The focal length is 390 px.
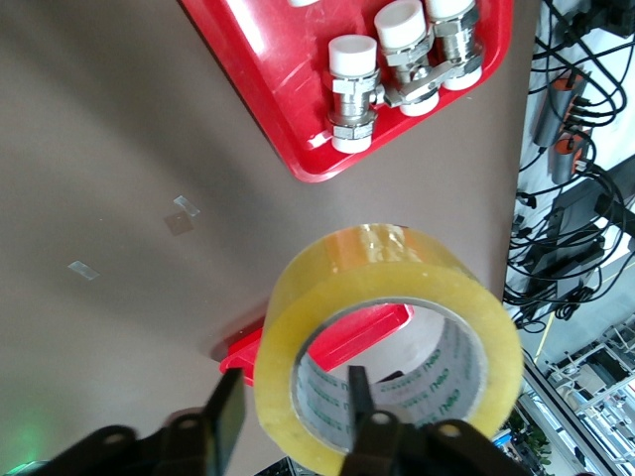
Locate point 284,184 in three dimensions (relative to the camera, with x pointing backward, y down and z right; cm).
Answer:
(-44.4, -6.6, -4.2)

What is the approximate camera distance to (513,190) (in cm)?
65.7

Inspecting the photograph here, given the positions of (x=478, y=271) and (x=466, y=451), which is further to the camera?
(x=478, y=271)

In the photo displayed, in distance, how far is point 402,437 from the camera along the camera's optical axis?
0.367 ft

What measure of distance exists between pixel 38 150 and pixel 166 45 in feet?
0.449

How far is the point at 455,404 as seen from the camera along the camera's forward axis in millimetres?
175

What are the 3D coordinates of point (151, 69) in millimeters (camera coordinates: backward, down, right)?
(-304, -137, -135)

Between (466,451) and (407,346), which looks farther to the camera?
(407,346)

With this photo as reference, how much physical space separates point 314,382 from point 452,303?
8.4cm

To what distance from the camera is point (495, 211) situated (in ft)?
2.238

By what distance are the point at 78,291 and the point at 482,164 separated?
557 mm

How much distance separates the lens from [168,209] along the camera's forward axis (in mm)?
403

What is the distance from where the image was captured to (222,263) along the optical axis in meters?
0.495

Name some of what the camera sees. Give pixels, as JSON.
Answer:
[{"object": "tape", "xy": [387, 342]}]

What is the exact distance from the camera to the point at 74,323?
0.466 metres

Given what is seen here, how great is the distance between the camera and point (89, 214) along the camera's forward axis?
0.371 meters

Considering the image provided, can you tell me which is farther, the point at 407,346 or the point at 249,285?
the point at 407,346

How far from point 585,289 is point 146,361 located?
1111 mm
